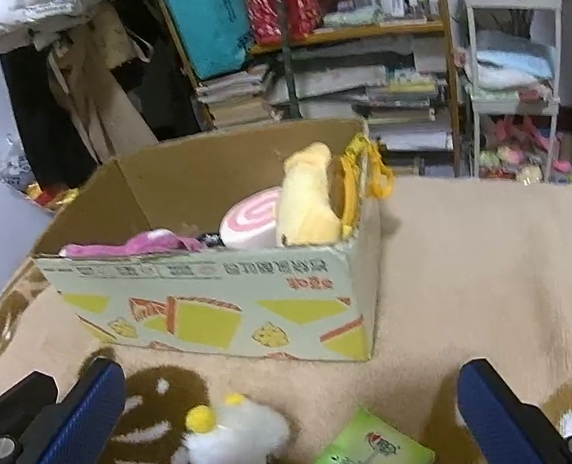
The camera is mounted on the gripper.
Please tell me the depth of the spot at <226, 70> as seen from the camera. 964 millimetres
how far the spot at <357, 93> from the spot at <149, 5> 681 millimetres
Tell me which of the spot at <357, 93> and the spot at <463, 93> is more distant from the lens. The spot at <357, 93>
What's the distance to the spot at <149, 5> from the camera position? 1024 millimetres
